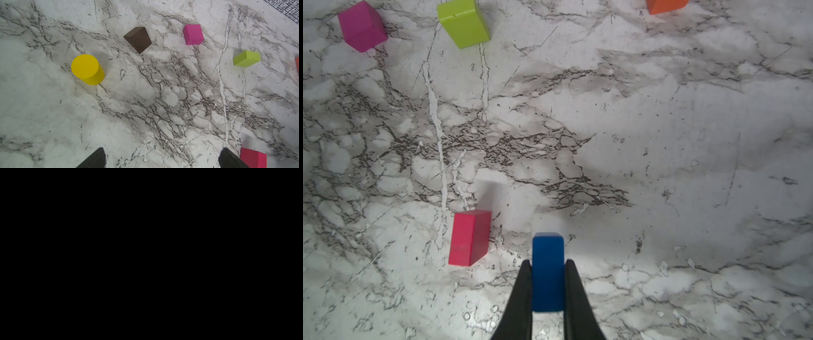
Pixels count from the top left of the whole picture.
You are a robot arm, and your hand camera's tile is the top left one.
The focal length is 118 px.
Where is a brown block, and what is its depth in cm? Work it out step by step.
Position in the image: (137, 38)
Endpoints: (131, 45), (146, 31)
Size in the image = √((146 - 131)² + (45 - 31)²) = 21 px
Real size ≈ 3.3 cm
Distance from the camera = focal length × real size / size in the image = 118 × 3.3 / 21 = 18.5 cm
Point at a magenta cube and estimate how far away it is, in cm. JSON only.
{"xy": [192, 34], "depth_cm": 21.0}
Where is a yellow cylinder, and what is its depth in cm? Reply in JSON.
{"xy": [87, 69], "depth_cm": 14.2}
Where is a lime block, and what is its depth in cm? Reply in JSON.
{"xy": [246, 58], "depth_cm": 20.7}
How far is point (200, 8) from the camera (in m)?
0.25
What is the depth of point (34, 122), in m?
0.14
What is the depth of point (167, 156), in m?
0.17
